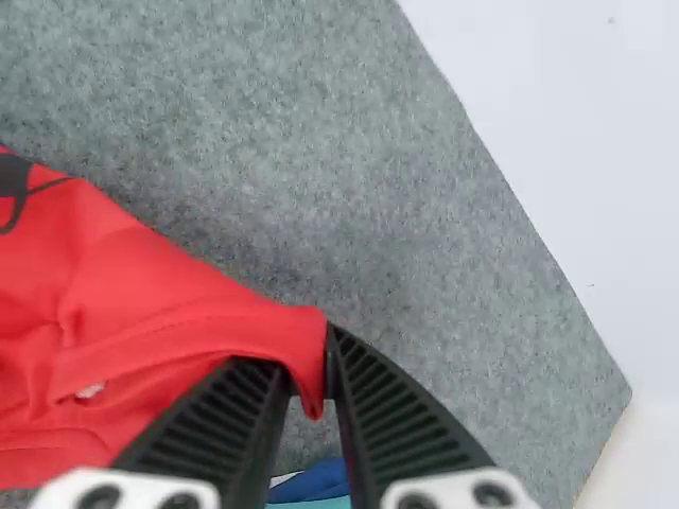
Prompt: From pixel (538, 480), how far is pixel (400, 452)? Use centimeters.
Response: Looks like 44.1 cm.

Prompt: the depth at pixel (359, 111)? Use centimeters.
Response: Pixel (359, 111) sits about 33.9 cm away.

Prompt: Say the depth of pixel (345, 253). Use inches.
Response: Depth: 13.3 in.

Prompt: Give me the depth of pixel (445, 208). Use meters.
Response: I'd estimate 0.384 m.

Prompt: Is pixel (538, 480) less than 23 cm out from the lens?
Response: No

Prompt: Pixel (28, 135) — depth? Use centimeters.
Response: Somewhere near 23.9 cm.

